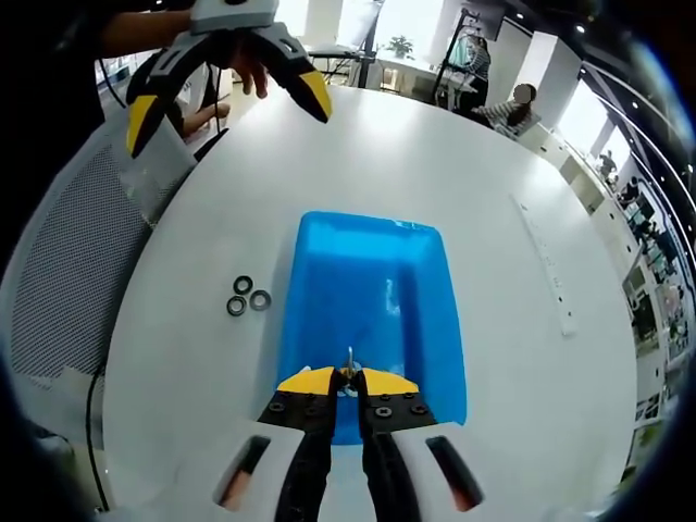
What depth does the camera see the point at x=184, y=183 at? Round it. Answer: Approximately 10 in
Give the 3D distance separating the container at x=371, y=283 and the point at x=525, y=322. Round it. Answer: Approximately 8 in
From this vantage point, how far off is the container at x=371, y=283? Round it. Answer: Approximately 8 in
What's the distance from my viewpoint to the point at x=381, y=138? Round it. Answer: Approximately 15 in
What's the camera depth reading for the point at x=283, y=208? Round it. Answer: Approximately 10 in
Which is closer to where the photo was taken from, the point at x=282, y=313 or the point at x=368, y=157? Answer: The point at x=282, y=313
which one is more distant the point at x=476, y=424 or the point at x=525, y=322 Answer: The point at x=525, y=322
